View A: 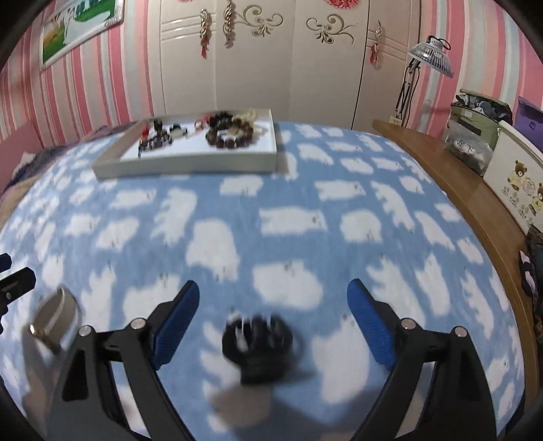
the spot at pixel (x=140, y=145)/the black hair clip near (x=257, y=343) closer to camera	The black hair clip near (x=257, y=343).
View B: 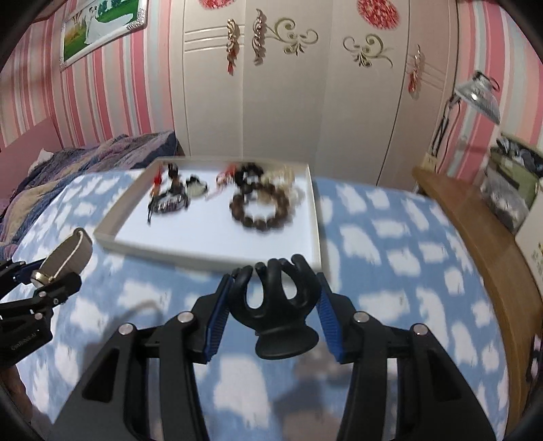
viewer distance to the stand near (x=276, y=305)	94 millimeters.
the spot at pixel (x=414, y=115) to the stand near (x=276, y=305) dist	1251 millimeters.
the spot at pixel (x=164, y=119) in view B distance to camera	1498 millimeters.
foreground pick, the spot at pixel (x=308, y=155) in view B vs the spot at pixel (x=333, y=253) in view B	The spot at pixel (x=333, y=253) in view B.
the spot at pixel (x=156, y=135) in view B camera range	1307 millimeters.
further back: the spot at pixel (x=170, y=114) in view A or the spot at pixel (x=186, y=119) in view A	The spot at pixel (x=170, y=114) in view A.
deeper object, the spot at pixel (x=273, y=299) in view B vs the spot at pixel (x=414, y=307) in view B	The spot at pixel (x=414, y=307) in view B.
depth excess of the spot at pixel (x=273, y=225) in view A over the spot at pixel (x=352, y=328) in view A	80 millimeters.
